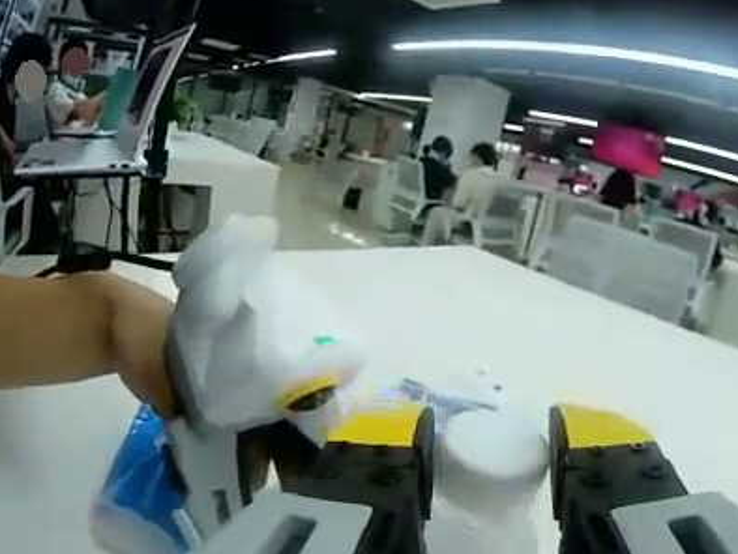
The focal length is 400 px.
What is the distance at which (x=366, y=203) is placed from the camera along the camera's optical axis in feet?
15.658

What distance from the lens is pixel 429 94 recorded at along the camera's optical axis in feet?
15.268

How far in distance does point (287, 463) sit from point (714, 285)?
2979 millimetres

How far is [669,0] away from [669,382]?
306.8 centimetres

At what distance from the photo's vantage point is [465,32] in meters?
3.873

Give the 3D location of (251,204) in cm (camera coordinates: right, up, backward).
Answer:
(-64.4, 36.0, -205.8)

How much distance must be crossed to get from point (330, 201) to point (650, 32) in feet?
13.753

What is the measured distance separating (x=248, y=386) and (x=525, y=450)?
0.094 m

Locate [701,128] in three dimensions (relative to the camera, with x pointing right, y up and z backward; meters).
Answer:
(4.025, 1.827, -3.397)

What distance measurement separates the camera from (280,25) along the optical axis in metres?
4.716

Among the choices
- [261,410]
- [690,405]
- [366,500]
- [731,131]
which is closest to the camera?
[366,500]

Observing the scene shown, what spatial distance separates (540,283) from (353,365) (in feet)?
2.714

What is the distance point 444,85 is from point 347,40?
57.97 inches

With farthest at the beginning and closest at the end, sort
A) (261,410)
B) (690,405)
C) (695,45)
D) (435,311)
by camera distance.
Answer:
(695,45) → (435,311) → (690,405) → (261,410)

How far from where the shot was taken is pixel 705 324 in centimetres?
204.1

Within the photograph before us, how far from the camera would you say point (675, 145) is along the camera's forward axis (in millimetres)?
3732

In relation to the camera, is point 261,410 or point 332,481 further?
point 261,410

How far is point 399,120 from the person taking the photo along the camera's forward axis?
190.38 inches

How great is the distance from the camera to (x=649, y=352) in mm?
553

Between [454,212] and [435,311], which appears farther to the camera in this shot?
[454,212]

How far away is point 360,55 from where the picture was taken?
4631 mm

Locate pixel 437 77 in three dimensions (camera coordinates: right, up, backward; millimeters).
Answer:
(761, 2515, -4549)

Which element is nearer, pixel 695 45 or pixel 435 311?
pixel 435 311
